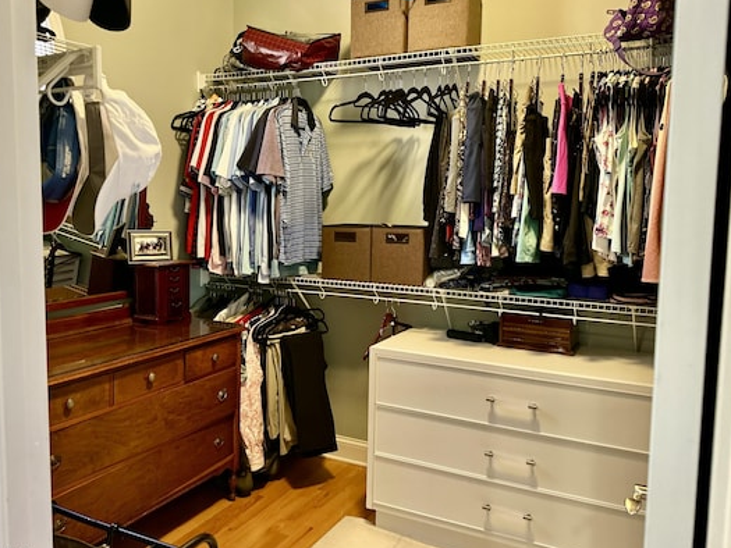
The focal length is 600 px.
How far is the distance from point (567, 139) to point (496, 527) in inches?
59.6

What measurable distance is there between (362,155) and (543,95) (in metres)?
0.94

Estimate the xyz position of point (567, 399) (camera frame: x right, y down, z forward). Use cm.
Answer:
(73, 46, 225)

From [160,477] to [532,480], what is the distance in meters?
1.43

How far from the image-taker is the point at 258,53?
2.97 meters

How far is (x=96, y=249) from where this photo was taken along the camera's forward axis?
2548 mm

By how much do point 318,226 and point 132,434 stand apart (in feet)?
4.26

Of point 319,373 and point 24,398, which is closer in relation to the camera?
point 24,398

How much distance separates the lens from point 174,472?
8.00 feet

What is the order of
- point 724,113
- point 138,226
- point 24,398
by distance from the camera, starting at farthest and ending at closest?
point 138,226
point 24,398
point 724,113

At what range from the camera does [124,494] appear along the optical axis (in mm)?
2193

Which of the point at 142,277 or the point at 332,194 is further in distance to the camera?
the point at 332,194

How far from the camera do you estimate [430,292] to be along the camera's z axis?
2.88 metres

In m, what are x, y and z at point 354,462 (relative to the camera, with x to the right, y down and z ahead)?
(-0.06, 1.02, 3.31)

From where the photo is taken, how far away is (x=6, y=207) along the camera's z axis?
710 mm

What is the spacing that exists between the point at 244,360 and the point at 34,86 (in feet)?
7.32

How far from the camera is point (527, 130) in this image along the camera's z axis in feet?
7.79

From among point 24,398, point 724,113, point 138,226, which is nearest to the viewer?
point 724,113

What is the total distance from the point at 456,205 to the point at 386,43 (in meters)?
0.83

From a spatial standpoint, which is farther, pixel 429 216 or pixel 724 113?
pixel 429 216

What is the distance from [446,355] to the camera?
247 cm

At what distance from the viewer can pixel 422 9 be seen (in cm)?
260

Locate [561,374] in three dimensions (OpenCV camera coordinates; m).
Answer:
(0.72, 0.37, 2.25)
